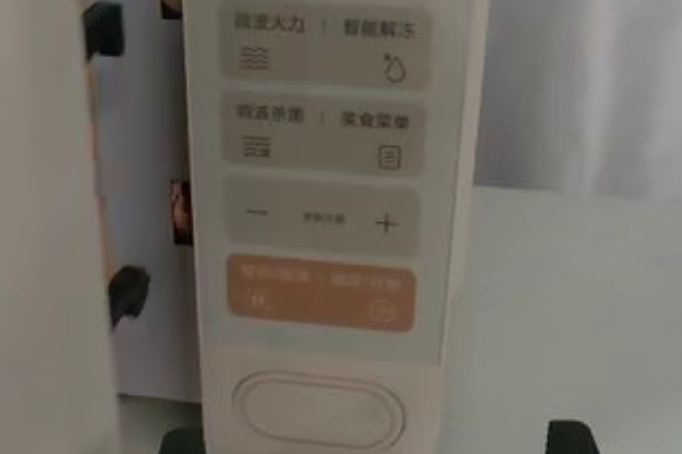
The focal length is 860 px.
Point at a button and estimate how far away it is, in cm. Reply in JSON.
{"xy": [318, 405], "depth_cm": 28.4}
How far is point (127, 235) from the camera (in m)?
0.27
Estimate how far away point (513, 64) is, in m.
0.60
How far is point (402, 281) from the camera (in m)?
0.26
